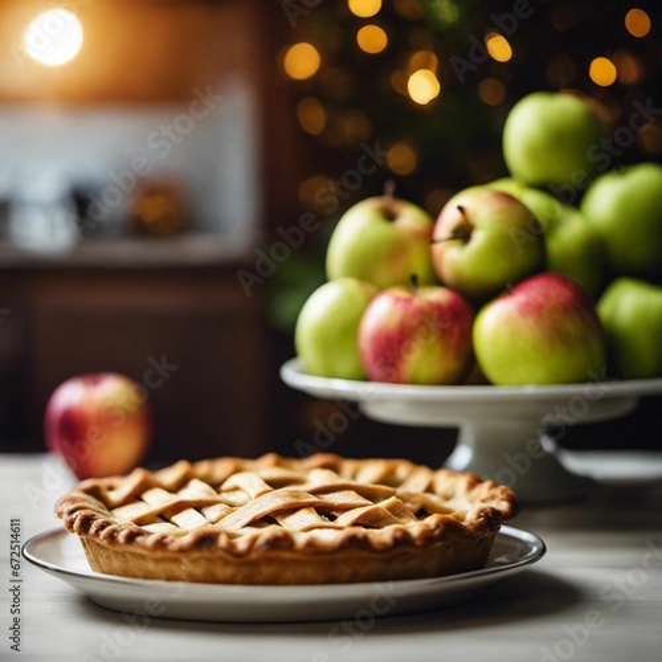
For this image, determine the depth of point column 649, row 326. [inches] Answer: 46.5 inches
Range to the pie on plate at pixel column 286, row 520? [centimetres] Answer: 89.7 centimetres
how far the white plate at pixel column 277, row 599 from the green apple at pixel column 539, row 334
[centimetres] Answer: 37.0 centimetres
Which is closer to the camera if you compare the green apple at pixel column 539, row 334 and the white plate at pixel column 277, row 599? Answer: The white plate
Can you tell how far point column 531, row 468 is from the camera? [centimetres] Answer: 118.7 centimetres
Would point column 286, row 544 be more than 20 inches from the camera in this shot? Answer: Yep
